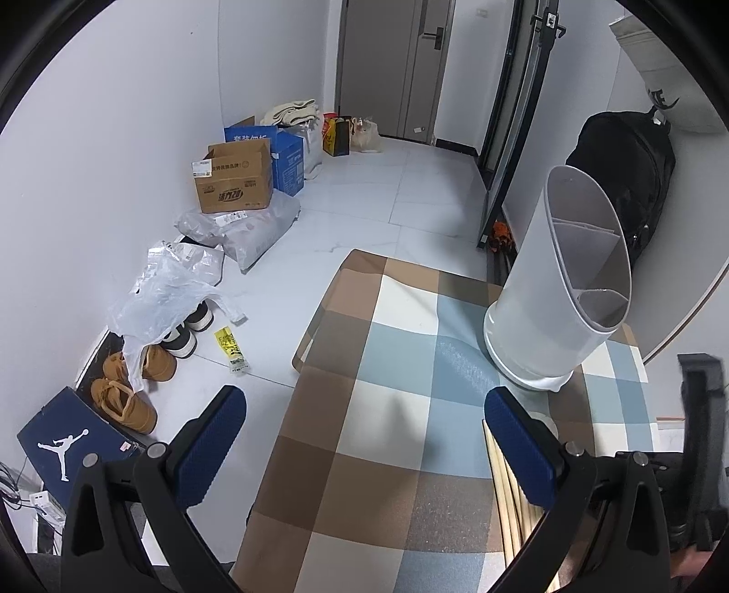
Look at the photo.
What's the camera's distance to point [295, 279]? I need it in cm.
Its depth is about 87.9 centimeters.

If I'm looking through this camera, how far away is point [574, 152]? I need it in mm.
Estimated at 379 millimeters.

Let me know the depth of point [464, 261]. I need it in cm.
102.0 centimeters, roughly.

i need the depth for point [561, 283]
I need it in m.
0.151 meters or so.

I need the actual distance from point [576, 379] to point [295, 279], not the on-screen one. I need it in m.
About 0.805 meters apart.

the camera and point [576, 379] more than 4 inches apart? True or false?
True

